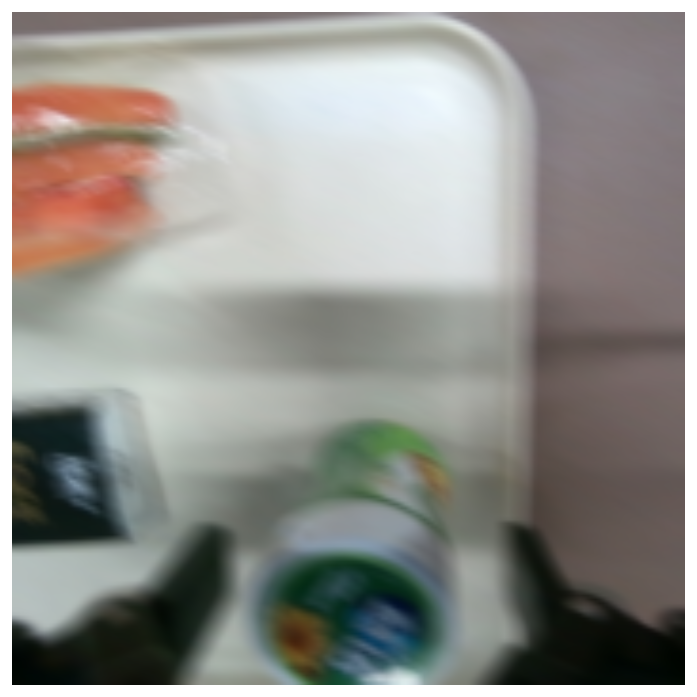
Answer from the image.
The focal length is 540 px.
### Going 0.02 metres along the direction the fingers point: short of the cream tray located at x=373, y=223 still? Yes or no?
yes

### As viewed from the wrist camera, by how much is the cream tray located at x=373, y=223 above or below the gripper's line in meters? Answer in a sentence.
The up/down offset of the cream tray located at x=373, y=223 from the tool axis, in the end effector's frame, is 0.09 metres up.

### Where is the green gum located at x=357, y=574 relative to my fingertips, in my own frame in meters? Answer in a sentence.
Relative to the jaws and in their own frame, the green gum located at x=357, y=574 is 0.00 metres to the left, 0.00 metres down and 0.02 metres back.

